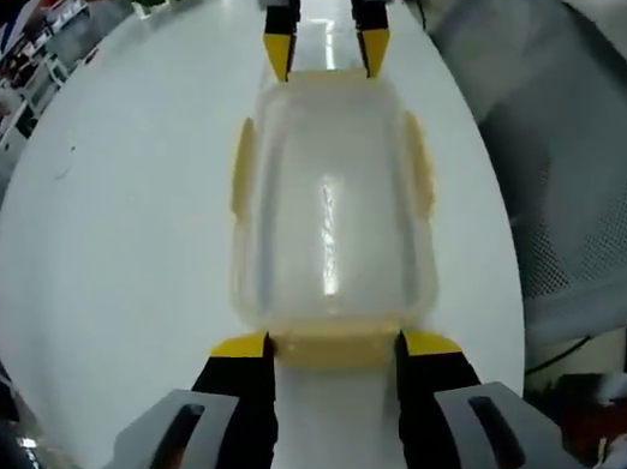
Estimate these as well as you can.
the depth at pixel column 133, row 305 in metres?
Roughly 0.185 metres from the viewpoint.
is pixel column 494, row 364 behind pixel column 171, row 30 depth-wise
(Y/N)
N.
I want the depth gap: how far behind pixel column 481, row 217 is pixel column 489, row 130 in metres?
About 0.046 metres.
